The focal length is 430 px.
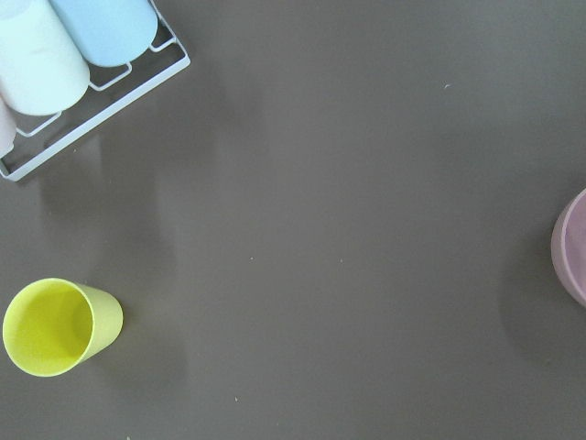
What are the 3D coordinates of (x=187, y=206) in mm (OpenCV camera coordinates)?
(-109, -16, 439)

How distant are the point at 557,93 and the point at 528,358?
0.278m

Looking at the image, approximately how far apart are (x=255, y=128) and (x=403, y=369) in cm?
28.5

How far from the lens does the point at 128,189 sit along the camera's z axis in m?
0.442

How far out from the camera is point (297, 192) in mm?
439

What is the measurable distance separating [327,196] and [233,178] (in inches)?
3.92

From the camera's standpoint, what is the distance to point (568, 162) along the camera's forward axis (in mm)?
440

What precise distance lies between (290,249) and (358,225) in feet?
0.239

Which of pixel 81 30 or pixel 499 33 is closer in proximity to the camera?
pixel 81 30

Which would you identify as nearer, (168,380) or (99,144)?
(168,380)

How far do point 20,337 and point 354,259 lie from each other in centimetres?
30.5

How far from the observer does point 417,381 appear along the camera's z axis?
40.9cm

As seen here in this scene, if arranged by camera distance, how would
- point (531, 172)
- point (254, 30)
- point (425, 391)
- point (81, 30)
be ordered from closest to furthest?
point (81, 30)
point (425, 391)
point (531, 172)
point (254, 30)

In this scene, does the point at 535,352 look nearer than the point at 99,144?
Yes

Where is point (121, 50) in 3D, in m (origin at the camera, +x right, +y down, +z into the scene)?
(-0.148, -0.147, 0.365)

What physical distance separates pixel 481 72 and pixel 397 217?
18.4 cm

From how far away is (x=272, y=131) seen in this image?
1.475 feet

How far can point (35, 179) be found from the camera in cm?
44.6

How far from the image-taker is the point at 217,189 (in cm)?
44.1

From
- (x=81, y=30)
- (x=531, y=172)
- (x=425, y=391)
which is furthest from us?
(x=531, y=172)

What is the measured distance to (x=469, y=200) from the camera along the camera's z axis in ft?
1.428

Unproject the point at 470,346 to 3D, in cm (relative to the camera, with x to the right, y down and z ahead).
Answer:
(17.1, 12.1, 41.3)

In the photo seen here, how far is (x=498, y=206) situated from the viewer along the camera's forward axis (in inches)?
17.08
